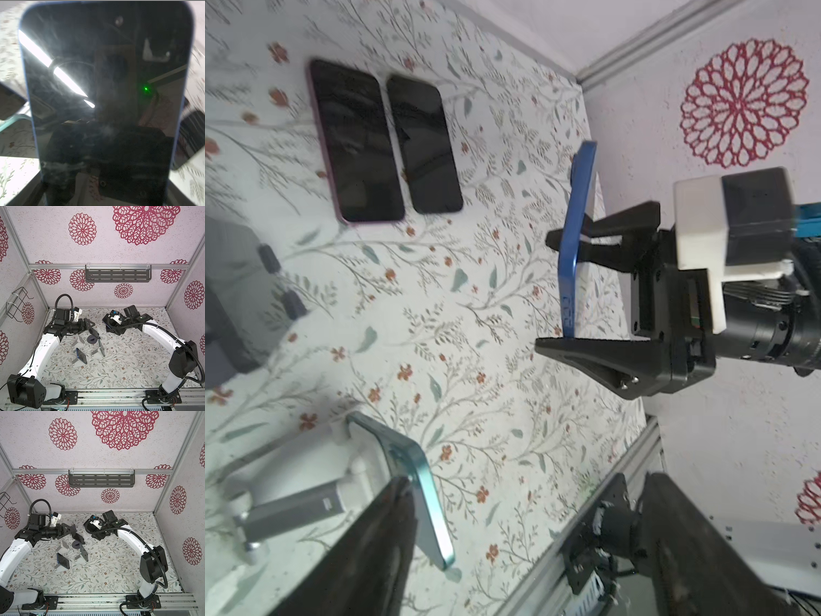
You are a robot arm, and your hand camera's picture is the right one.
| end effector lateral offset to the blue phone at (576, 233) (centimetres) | right: 2.5 |
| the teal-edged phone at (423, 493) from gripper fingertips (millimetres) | 126 |
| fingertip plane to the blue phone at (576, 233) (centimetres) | 12.6 |
